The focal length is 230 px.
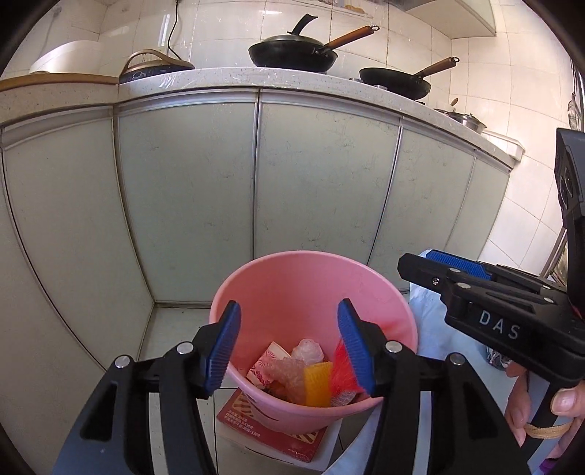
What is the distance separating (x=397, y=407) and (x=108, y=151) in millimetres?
655

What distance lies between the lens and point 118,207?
0.476 meters

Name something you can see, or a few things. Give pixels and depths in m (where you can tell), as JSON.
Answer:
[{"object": "pink bin", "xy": [292, 277], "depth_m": 0.325}, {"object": "yellow net", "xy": [318, 383]}]

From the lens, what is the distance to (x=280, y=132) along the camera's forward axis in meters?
0.494

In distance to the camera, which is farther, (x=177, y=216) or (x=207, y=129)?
(x=177, y=216)

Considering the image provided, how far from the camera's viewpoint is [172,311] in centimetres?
74.0

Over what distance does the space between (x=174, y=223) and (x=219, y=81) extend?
39.3 cm

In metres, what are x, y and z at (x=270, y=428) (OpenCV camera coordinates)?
(-0.032, 0.287, 0.273)

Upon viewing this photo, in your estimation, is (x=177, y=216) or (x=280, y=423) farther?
(x=177, y=216)

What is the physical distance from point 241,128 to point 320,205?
300 millimetres

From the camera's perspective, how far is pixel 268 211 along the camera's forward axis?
60.5 centimetres

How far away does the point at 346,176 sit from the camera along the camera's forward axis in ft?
1.912

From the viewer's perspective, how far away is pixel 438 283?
11.3 centimetres

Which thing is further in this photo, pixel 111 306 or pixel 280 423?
pixel 111 306

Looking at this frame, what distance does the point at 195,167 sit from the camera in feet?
1.644

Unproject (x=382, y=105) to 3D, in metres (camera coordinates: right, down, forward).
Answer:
(0.241, -0.374, 0.468)

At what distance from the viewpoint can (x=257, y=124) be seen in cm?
47.2

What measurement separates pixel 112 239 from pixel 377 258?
33.22 inches
